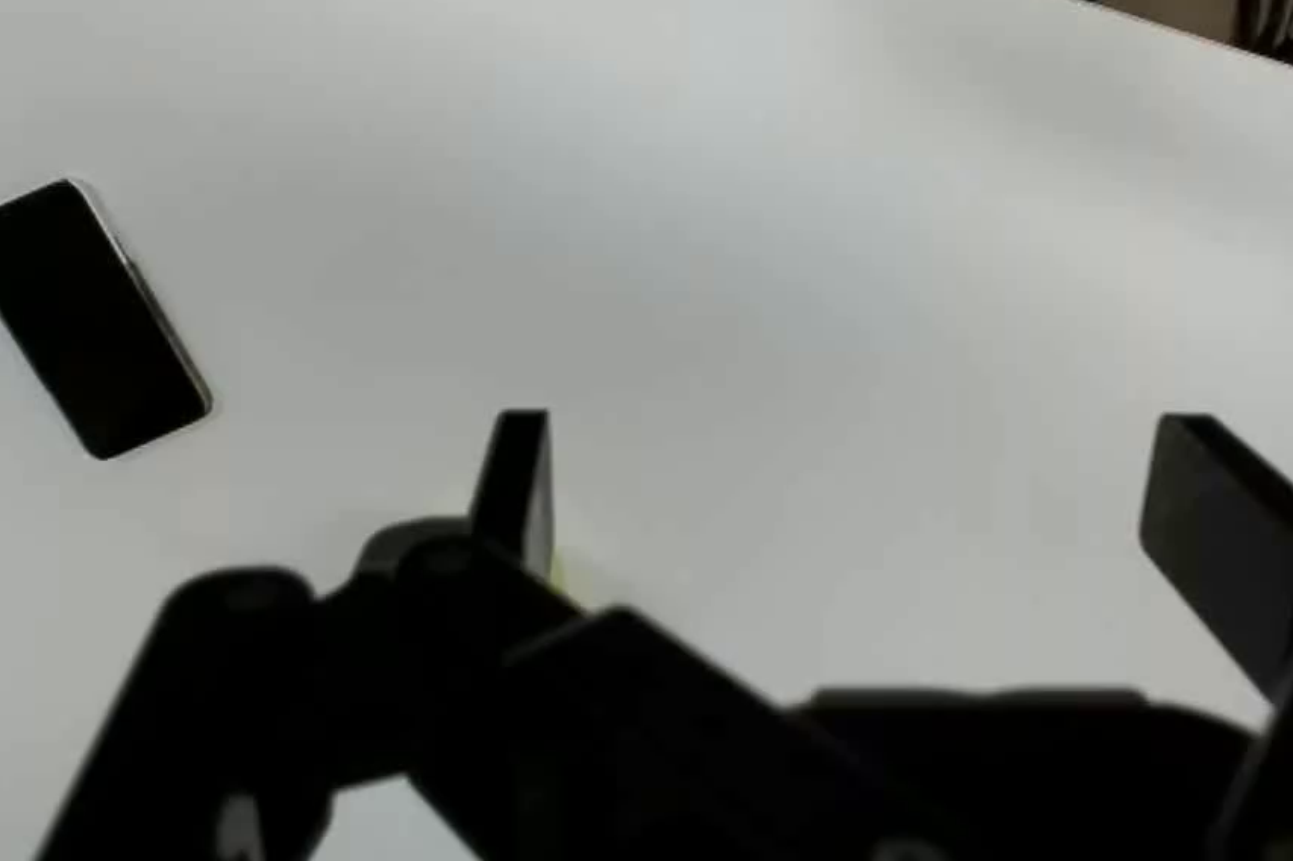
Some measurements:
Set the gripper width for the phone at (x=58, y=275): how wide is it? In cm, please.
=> Probably around 7.6 cm.
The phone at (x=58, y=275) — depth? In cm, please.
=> I'd say 59.1 cm.
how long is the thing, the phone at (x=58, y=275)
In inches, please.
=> About 5.7 in, I think.
